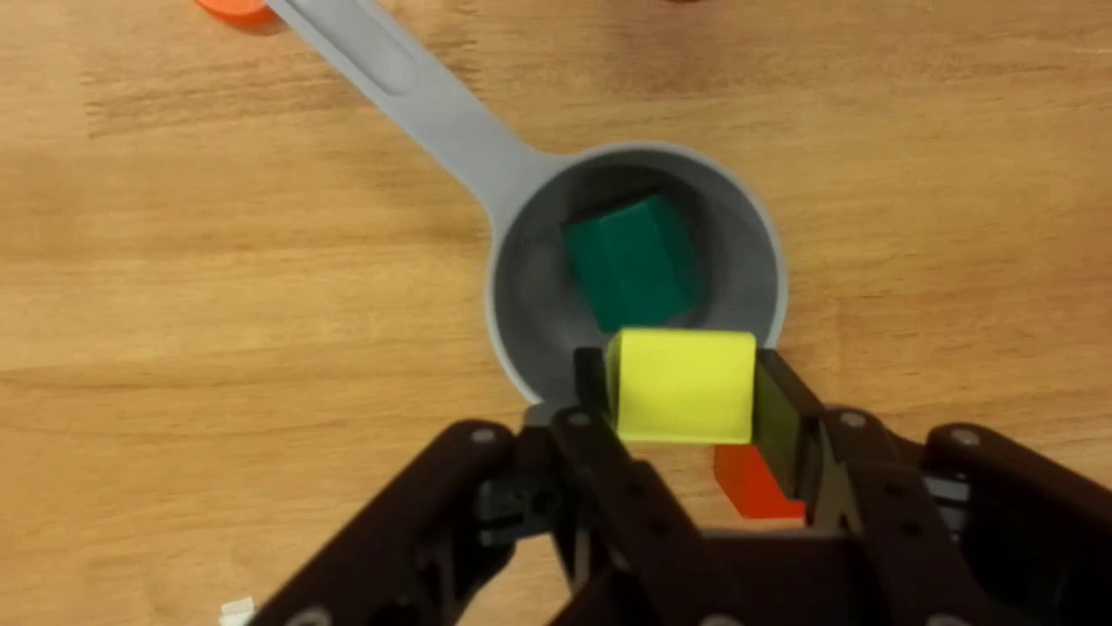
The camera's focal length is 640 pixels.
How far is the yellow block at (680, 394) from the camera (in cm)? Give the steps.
Physical span ≈ 2.8 cm
Edges: (679, 441), (682, 329)
Span in pixels = sqrt((682 - 679)^2 + (441 - 329)^2) = 112 px
Depth = focal length * physical span / span in pixels = 640 * 2.8 / 112 = 16.0 cm
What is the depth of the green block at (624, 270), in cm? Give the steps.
Physical span ≈ 3.8 cm
Edges: (579, 285), (692, 248)
Span in pixels = sqrt((692 - 579)^2 + (285 - 248)^2) = 119 px
Depth = focal length * physical span / span in pixels = 640 * 3.8 / 119 = 20.4 cm
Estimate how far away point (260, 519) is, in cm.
24.6
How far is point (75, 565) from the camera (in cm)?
24.6
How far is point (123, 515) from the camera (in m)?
0.243
